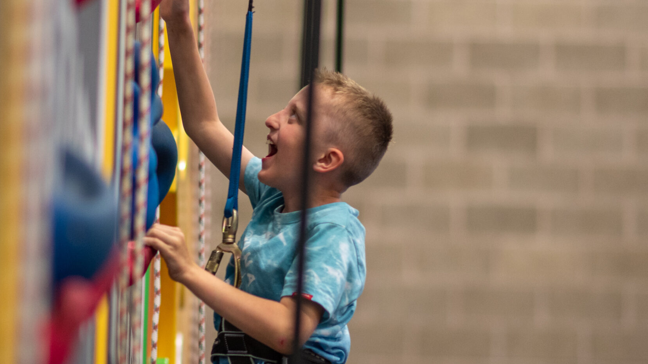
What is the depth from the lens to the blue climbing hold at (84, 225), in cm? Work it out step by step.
Edge pixels: (67, 149), (69, 277)
Physical size across the line of sight ~ 17.3 cm
Size in pixels = sqrt((69 - 67)**2 + (277 - 149)**2) = 128 px
Focal length ~ 4560 px
Distance from the camera = focal length * physical size / size in pixels = 4560 * 17.3 / 128 = 616.3 cm
